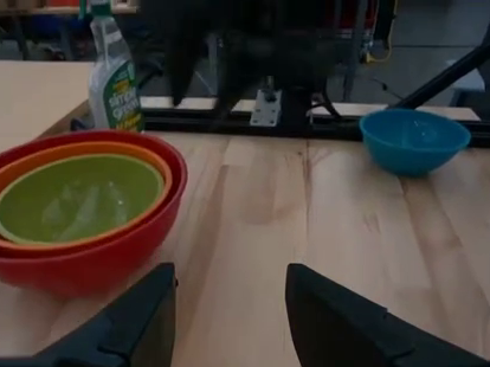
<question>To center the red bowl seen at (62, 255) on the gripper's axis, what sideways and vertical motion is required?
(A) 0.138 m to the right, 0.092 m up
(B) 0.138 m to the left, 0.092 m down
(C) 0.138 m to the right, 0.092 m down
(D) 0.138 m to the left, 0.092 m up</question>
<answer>(B)</answer>
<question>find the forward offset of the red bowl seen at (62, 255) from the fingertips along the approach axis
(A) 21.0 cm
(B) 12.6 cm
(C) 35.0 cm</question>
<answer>(A)</answer>
